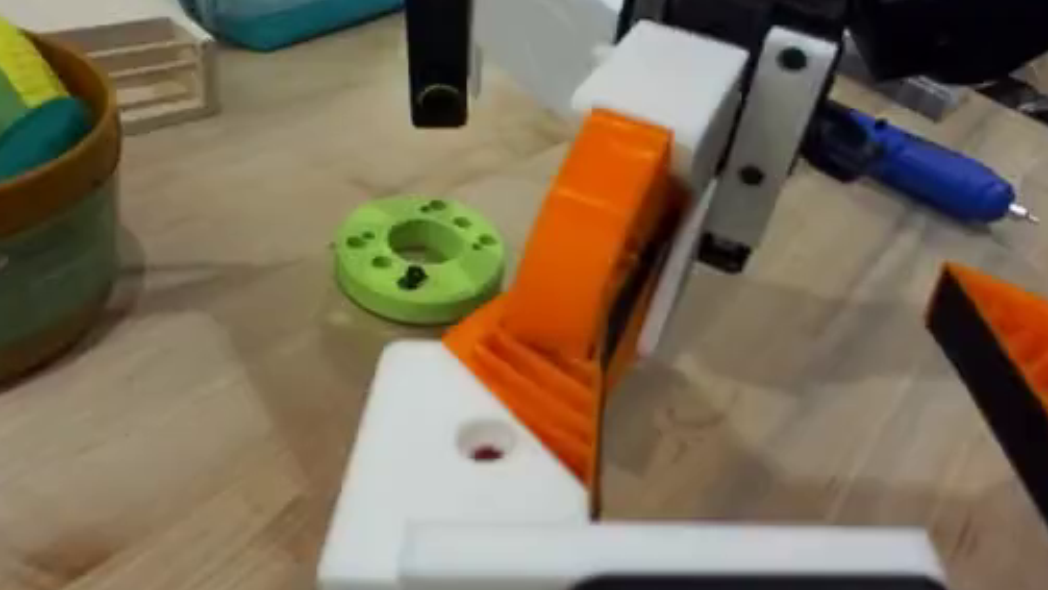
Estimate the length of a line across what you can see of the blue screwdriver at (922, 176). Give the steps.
Actual span ≈ 4.6 cm
Edge pixels: (915, 198), (934, 144)
Span in pixels = √((934 − 915)² + (198 − 144)²) = 57 px
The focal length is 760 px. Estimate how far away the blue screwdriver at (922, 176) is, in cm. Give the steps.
Distance = focal length × actual span / span in pixels = 760 × 4.6 / 57 = 61.3 cm
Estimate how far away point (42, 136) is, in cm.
27.3
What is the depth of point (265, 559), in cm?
27.4
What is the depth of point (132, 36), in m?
0.44
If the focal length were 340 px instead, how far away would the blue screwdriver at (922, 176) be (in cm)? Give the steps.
Distance = focal length × actual span / span in pixels = 340 × 4.6 / 57 = 27.4 cm
